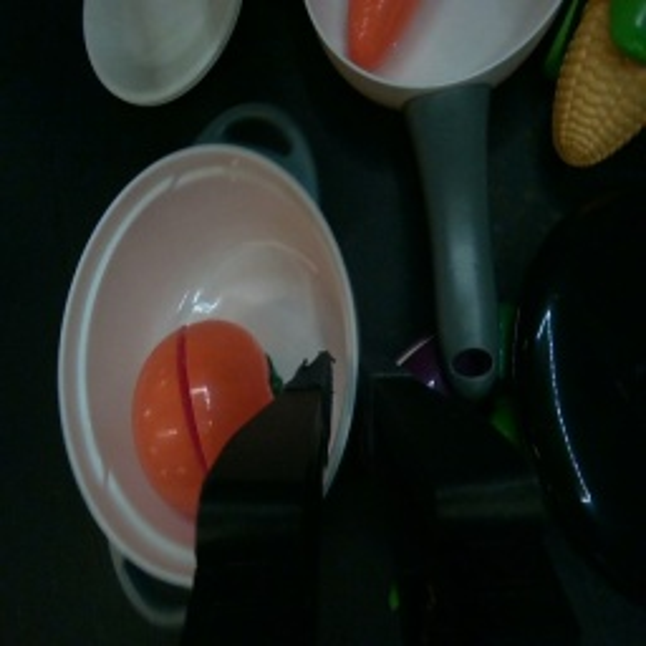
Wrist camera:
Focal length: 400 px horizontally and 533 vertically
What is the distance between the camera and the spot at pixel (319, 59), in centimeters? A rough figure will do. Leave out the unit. 20
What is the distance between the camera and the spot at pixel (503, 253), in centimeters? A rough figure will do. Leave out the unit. 17
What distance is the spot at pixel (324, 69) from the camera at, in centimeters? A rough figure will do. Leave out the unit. 20
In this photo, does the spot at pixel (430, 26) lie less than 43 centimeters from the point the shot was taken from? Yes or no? yes
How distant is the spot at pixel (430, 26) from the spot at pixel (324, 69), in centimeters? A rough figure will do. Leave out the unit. 5
